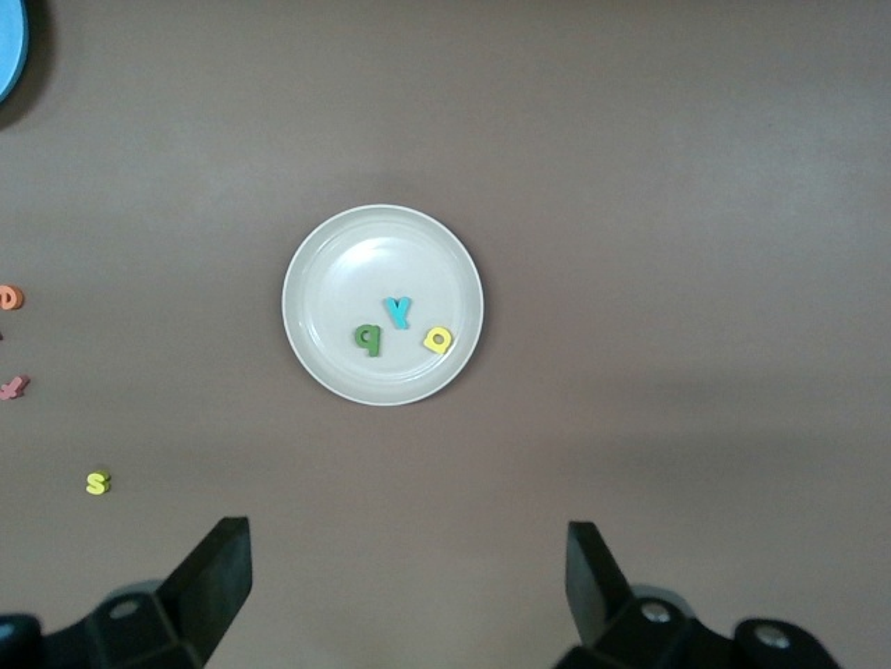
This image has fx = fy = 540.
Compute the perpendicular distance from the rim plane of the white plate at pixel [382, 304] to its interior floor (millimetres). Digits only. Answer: 17
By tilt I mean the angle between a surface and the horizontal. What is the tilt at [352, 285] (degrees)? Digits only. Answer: 2
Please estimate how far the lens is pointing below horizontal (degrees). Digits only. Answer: 81
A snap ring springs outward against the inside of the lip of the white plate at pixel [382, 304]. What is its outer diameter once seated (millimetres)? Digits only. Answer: 188
